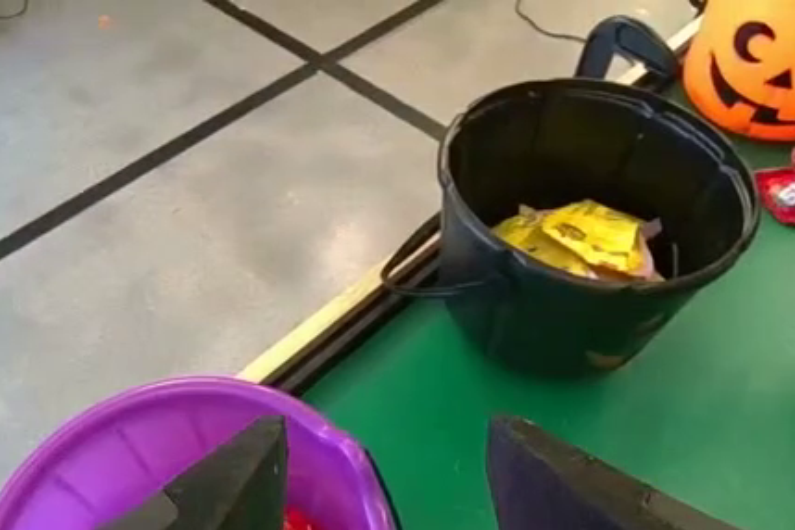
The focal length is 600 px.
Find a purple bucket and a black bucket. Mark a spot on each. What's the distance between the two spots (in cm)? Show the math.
Purple bucket: at (143, 434), depth ≈ 28.1 cm
Black bucket: at (560, 141), depth ≈ 41.5 cm
Difference across the image ≈ 30.5 cm
Depth difference = 41.5 - 28.1 = 13.4 cm
Distance = √(difference across the image² + depth difference²) = √(30.5² + 13.4²) = 33.3 cm
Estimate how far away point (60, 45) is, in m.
2.243
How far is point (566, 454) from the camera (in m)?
0.086
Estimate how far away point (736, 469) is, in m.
0.378
